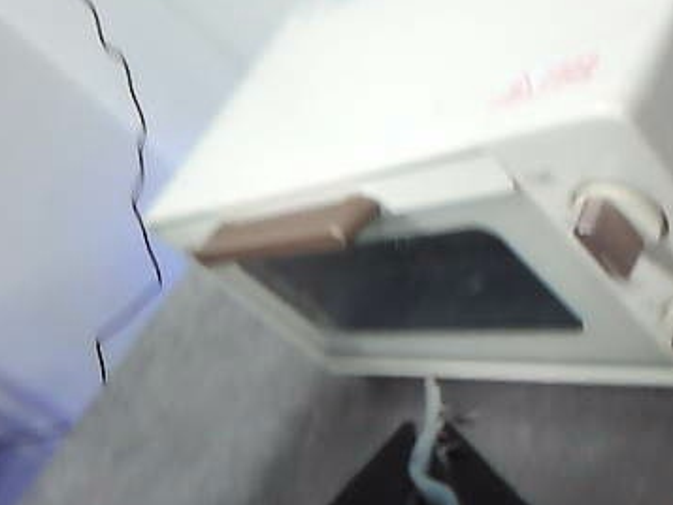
### For the log: distance between the whole oven seen at (566, 189) and point (477, 445)?
I get 10 inches.

### Point (300, 377) is how far from the camera?
The camera is 28 inches from point (300, 377).

### Out of the whole oven seen at (566, 189) and point (394, 492), which is closer in?
Point (394, 492), it seems.

### which of point (502, 108) and point (477, 445) does the camera see from farther away
The more distant is point (477, 445).

### depth of point (210, 460)
The depth is 28 inches.

### need distance point (210, 460) to point (347, 117)
15 inches or so.

### Distance of point (598, 447) from the lens?
Estimated at 17 inches.

